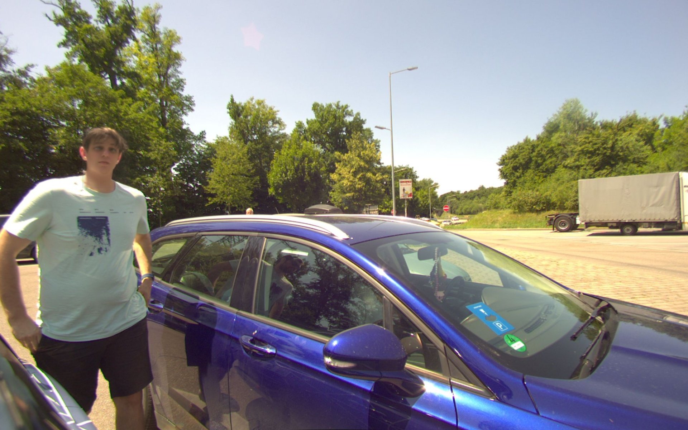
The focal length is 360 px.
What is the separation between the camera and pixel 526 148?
46.1m

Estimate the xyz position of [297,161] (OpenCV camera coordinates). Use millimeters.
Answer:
(-4045, -4975, 34967)

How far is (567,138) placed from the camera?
144ft

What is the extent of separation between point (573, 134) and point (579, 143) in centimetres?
500

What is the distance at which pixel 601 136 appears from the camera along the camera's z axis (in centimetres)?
3467

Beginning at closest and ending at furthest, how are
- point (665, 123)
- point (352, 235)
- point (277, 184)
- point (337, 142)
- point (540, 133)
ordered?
1. point (352, 235)
2. point (277, 184)
3. point (665, 123)
4. point (540, 133)
5. point (337, 142)

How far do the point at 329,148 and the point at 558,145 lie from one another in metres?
39.2

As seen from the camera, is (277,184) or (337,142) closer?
(277,184)

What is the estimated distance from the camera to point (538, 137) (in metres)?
49.1

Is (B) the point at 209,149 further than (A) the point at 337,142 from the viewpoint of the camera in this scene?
No

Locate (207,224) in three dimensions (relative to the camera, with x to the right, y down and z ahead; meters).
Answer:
(-0.86, 0.07, 2.34)

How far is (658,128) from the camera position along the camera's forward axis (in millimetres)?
39806

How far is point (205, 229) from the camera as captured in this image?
2.28 metres

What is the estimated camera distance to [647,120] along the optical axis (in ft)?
142

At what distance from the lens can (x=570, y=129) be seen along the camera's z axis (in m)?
42.7

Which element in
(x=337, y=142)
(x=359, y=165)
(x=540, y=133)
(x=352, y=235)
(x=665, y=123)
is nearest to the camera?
(x=352, y=235)

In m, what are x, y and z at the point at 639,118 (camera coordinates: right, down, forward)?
(36.31, -11.15, 43.22)

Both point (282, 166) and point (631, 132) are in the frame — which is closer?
point (282, 166)

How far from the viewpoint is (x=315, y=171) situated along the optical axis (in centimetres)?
3495

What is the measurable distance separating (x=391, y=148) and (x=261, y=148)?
22400mm

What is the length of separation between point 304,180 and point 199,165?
13831 mm

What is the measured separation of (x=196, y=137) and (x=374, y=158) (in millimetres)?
27805

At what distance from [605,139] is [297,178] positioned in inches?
1203
